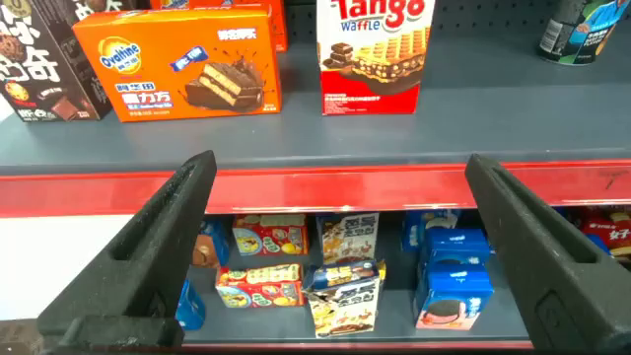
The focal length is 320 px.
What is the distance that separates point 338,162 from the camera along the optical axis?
0.315m

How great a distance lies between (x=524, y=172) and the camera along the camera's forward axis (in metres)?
0.296

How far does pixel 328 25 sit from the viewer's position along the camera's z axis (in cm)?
29.7

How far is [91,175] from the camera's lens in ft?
0.979

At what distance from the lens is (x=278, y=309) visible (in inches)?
21.01
